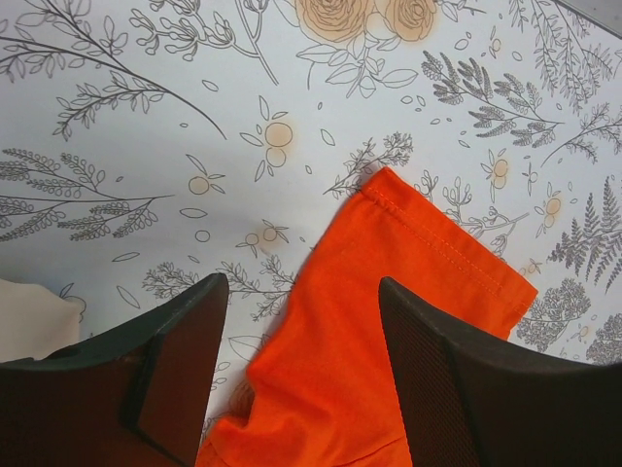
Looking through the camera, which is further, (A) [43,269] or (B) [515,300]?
(B) [515,300]

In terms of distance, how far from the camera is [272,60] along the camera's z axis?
16.3 centimetres

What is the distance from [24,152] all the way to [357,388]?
19.8cm

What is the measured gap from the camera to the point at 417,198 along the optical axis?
0.197 m

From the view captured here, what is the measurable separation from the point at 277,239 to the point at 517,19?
0.574ft

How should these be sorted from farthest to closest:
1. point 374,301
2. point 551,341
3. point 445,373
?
point 551,341, point 374,301, point 445,373

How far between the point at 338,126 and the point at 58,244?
0.131 meters

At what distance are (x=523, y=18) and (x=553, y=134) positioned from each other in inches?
2.82

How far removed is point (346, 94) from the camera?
179mm

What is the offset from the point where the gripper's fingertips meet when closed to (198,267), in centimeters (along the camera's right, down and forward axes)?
(-4.7, -0.4, 2.5)

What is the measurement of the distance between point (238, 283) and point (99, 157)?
81mm

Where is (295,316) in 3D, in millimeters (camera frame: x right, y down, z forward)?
(-4, 41, 197)

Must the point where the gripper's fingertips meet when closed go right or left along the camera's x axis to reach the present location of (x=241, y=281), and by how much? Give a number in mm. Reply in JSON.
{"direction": "left", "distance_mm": 28}

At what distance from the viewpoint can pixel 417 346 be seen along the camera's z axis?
0.317 ft

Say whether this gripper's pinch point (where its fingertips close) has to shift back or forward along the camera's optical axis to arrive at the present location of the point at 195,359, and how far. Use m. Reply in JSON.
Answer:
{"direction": "back", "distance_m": 0.040}

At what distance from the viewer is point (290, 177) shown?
0.589 ft

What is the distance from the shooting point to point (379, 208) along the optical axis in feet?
0.642

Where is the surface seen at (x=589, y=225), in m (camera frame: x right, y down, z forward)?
(0.203, -0.008, 0.268)

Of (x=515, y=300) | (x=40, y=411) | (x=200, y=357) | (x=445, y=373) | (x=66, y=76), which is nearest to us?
(x=40, y=411)

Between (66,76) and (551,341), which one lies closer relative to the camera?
(66,76)

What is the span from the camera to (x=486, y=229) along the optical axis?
0.233m

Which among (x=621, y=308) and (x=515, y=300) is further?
(x=621, y=308)

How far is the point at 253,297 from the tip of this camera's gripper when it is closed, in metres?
0.047

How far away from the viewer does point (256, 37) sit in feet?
0.520

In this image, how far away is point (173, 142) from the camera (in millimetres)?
158

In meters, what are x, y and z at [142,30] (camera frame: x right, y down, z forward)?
(-0.061, -0.079, 0.144)

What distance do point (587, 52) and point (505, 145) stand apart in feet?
0.254
